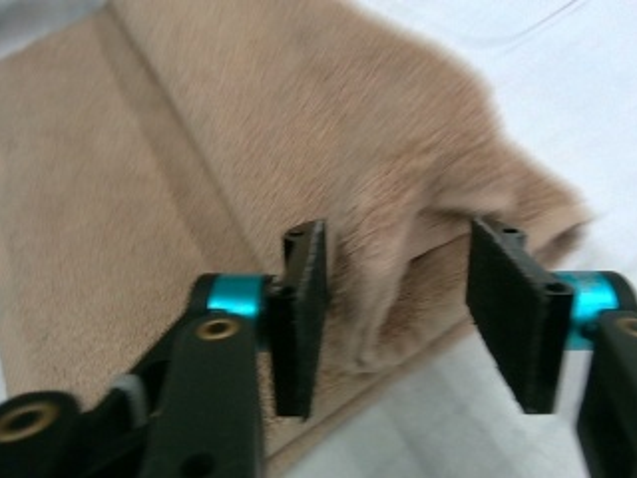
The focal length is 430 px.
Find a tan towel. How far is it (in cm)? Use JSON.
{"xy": [200, 124], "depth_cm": 19.4}
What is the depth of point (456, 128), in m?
0.115
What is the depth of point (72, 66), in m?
0.297
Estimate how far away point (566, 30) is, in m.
0.206
